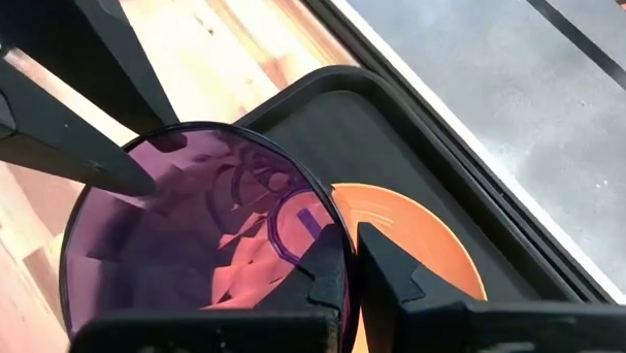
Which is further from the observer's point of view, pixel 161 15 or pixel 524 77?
pixel 524 77

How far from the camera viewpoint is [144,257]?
12.3cm

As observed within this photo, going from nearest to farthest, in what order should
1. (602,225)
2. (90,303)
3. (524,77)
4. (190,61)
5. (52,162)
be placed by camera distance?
(52,162), (90,303), (190,61), (602,225), (524,77)

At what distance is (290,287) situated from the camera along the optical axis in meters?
0.064

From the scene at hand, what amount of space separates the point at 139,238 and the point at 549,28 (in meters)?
1.831

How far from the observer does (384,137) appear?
37.1 cm

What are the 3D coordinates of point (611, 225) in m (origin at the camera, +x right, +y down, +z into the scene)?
(1.116, 0.183, 1.224)

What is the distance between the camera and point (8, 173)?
13.80 inches

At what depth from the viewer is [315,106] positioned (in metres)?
0.379

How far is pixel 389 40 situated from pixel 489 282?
1269 millimetres

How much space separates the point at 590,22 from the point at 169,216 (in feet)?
6.427

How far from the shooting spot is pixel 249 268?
0.413 ft

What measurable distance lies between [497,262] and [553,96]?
1357 millimetres

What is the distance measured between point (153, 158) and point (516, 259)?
35.1 centimetres

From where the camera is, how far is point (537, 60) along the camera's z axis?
139.4 cm

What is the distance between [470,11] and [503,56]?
0.247 meters

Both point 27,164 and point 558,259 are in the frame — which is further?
point 558,259

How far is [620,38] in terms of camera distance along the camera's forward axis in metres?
1.431

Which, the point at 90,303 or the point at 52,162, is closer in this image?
the point at 52,162

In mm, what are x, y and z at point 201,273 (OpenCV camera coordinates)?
(-42, 37, 127)

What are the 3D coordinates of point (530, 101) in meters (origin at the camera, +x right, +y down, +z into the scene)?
(0.885, -0.304, 1.343)

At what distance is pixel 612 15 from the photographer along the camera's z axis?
1.458 meters

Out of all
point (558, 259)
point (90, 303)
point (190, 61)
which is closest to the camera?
point (90, 303)
